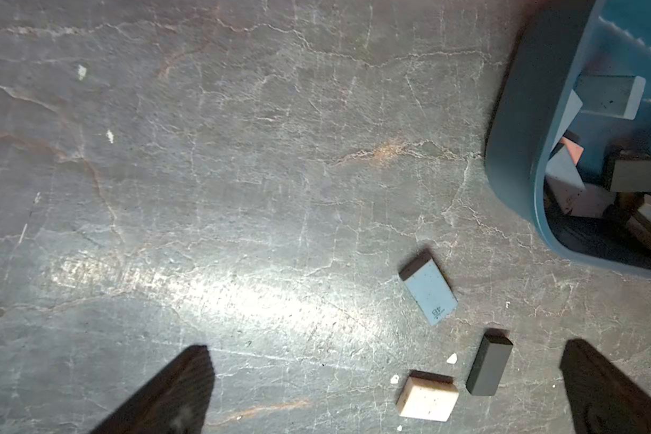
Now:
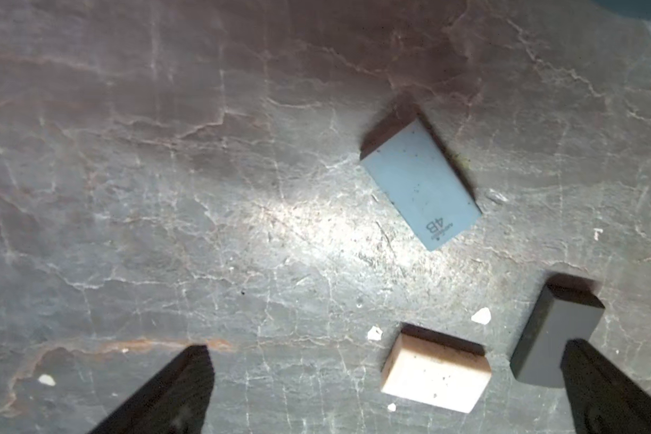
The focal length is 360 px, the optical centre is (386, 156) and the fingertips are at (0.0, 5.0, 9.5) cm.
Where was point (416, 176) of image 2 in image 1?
[429, 286]
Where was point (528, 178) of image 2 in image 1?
[476, 279]
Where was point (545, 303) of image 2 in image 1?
[485, 346]
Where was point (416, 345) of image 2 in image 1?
[419, 382]
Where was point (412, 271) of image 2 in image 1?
[418, 337]
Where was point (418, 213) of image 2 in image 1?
[429, 306]
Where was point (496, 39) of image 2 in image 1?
[464, 216]
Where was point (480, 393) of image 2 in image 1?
[452, 407]
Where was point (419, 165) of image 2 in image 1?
[431, 281]
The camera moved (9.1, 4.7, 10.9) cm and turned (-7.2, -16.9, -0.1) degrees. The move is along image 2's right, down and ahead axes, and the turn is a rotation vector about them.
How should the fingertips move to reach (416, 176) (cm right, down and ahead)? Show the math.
In image 1: (429, 286)
Lens distortion: small
With the camera's turn undone = (429, 286) rotated by (7.2, 16.9, 0.1) degrees = (540, 245)
Disparity in x = 540 − 416 = 124 px
Pixels from centre = 540 − 386 = 154 px
Depth = (focal length × move right − pixels from centre × move ahead) / disparity = (360 × 9.1 − 154 × 10.9) / 124 = (3276 − 1678.6) / 124 = 1597.4 / 124 = 12.9 cm
Right of the camera = (x − centre x) × depth / focal length = (416 − 386) × 12.9 / 360 = 1.1 cm
Down from the camera = (y − centre y) × depth / focal length = (176 − 156) × 12.9 / 360 = 0.7 cm
From the fingertips = (right, down, depth) − fingertips = (1.1, 0.7, 12.9) − (0.0, 5.0, 9.5) = (1.1, -4.3, 3.4) cm
Would closing now pinch that exact spot? no
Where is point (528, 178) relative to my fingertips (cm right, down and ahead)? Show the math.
In image 1: (476, 279)
Lens distortion: small
With the camera's turn undone = (476, 279) rotated by (7.2, 16.9, 0.1) degrees = (596, 242)
Disparity in x = 596 − 528 = 68 px
Pixels from centre = 596 − 386 = 210 px
Depth = (focal length × move right − pixels from centre × move ahead) / disparity = (360 × 9.1 − 210 × 10.9) / 68 = (3276 − 2289) / 68 = 987 / 68 = 14.5 cm
Right of the camera = (x − centre x) × depth / focal length = (528 − 386) × 14.5 / 360 = 5.7 cm
Down from the camera = (y − centre y) × depth / focal length = (178 − 156) × 14.5 / 360 = 0.9 cm
From the fingertips = (right, down, depth) − fingertips = (5.7, 0.9, 14.5) − (0.0, 5.0, 9.5) = (5.7, -4.1, 5.0) cm
Would closing now pinch that exact spot? no
